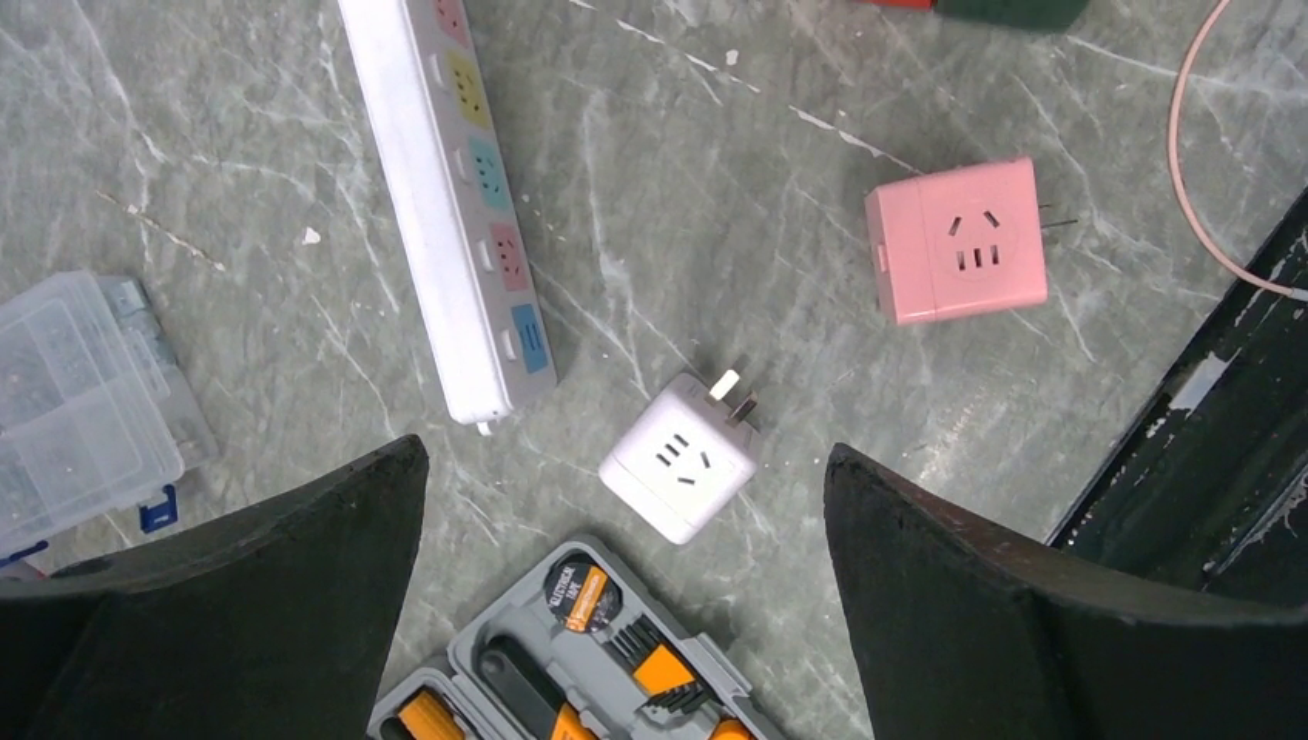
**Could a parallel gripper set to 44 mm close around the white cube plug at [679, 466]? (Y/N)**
N

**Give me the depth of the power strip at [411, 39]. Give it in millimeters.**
around 280 mm

